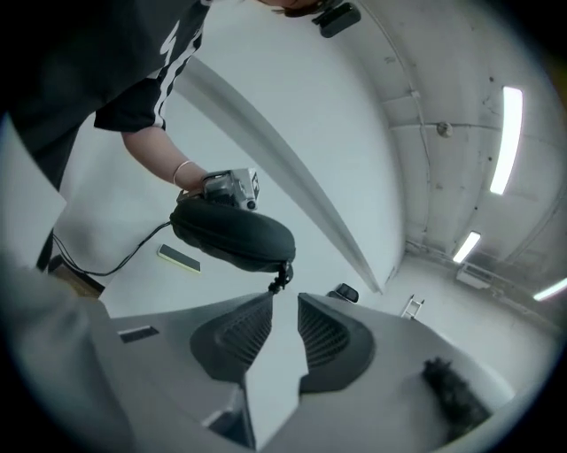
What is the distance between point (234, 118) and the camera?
0.616 metres

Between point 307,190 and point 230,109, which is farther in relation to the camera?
point 307,190

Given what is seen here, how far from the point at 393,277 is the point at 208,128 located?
529.6 centimetres

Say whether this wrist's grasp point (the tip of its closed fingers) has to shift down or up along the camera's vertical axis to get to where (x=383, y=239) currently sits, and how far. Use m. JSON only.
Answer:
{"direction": "down", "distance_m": 0.143}

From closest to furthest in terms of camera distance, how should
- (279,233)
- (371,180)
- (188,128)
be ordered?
(279,233)
(188,128)
(371,180)

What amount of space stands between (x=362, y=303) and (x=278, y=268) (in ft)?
12.276

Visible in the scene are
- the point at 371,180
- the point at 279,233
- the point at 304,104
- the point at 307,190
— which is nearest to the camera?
the point at 279,233

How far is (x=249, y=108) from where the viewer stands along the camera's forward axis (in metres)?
0.556

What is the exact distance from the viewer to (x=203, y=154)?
598 mm

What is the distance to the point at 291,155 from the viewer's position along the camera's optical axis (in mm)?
758

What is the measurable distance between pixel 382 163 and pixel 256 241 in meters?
1.890

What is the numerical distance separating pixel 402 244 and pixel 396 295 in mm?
1637

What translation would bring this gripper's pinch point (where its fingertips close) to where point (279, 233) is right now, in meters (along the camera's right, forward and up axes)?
(0.001, 0.021, 0.047)

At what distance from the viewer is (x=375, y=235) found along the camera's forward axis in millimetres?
1616

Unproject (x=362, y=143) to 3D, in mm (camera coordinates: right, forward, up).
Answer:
(739, 1054, 801)

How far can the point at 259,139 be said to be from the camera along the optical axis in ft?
2.395

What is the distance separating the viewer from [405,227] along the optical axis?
2.688m

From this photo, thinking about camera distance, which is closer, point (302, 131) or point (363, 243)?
point (302, 131)

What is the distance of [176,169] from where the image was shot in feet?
0.764

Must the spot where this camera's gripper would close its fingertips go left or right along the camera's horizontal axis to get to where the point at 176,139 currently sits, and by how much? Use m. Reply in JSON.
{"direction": "left", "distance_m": 0.556}

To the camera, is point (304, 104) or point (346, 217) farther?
point (346, 217)

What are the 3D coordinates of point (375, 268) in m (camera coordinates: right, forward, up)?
(1.539, 1.994, -0.716)

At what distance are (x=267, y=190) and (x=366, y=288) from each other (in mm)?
3036

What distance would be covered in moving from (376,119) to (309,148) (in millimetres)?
1240

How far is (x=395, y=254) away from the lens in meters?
2.696

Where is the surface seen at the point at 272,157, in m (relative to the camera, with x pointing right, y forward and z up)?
(-0.087, 0.809, 0.457)

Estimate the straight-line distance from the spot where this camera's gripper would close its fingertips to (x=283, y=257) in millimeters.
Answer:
29
